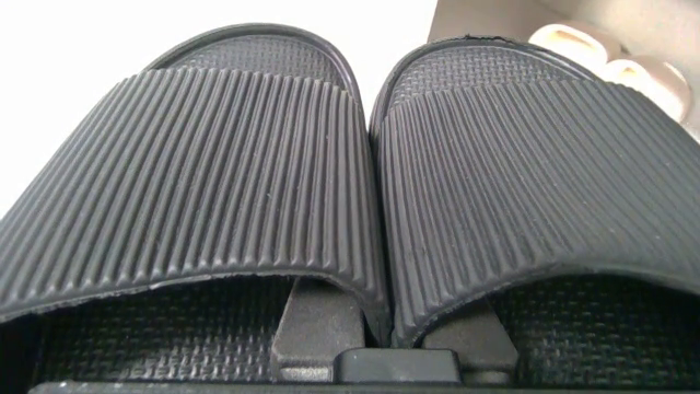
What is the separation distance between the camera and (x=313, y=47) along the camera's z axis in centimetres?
14.4

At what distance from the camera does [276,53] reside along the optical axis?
0.139 meters

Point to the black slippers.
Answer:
(362, 186)
